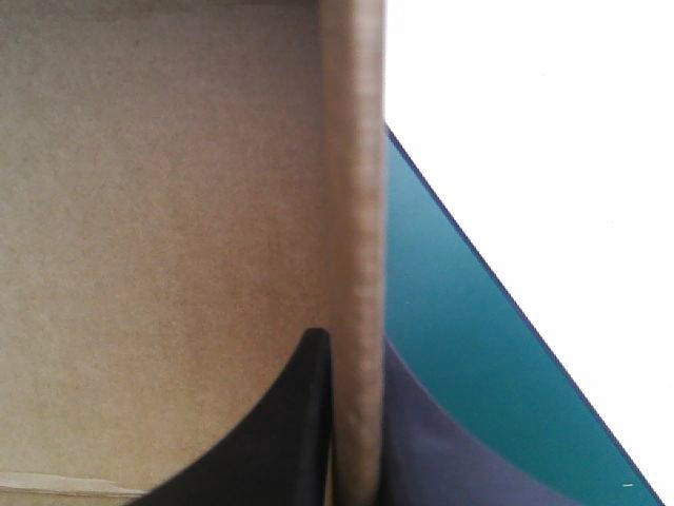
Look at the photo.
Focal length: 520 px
Find the depth of pixel [509, 442]. Roughly is fine.
0.25 m
How long would a straight line from pixel [136, 138] to the broad panel seen at [159, 233] be? Roughly is fine.
0.03 m
Range to the broad panel seen at [159, 233]? Roughly is fine.
0.16 m
Range to pixel [136, 138]? Roughly is fine.
0.15 m
Depth of pixel [326, 393] from the viewer? Roughly is fine.
0.09 m
Is pixel [496, 487] farther from the camera than pixel [61, 151], or is it the other way around?
pixel [61, 151]
Assess if pixel [153, 201] is at a larger distance from the camera than pixel [551, 472].
no
